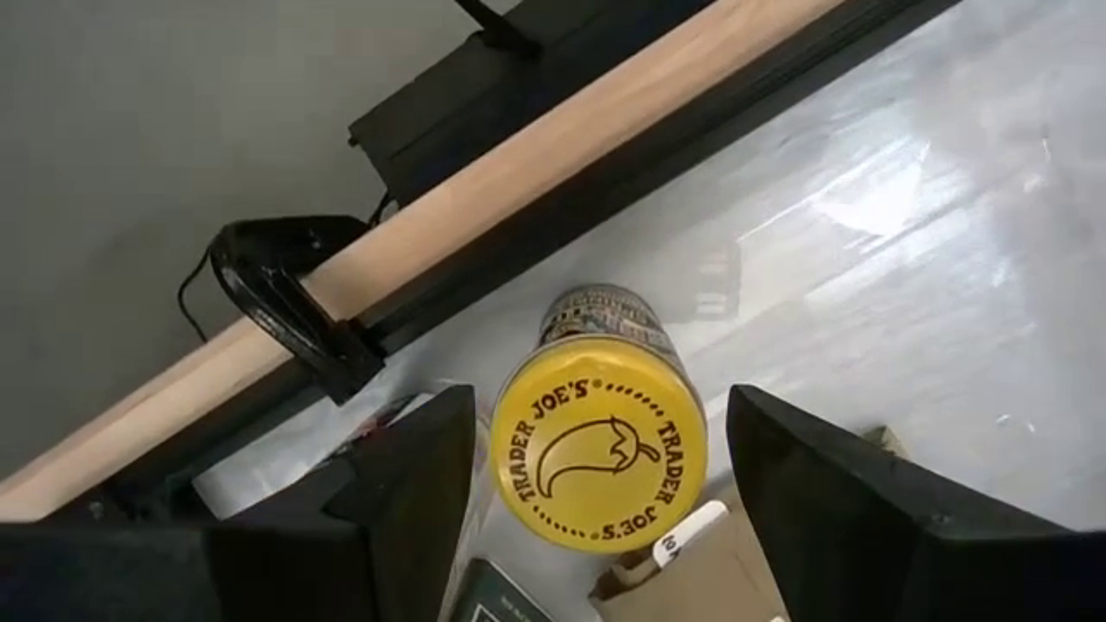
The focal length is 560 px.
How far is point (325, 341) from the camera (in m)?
0.208
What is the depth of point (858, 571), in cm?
6.8
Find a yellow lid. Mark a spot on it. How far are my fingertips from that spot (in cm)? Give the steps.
Where the fingertips would meet: at (608, 414), depth ≈ 11.0 cm
Yellow lid: at (597, 424), depth ≈ 11.7 cm
Ahead = object depth - fingertip depth = 11.7 - 11.0 = 0.7 cm
Right of the fingertips ≈ -0.2 cm
Down from the fingertips ≈ 0.4 cm
Total distance = √(ahead² + right² + down²) = √(0.7² + (-0.2)² + 0.4²) = 0.8 cm
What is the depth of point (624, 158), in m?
0.201
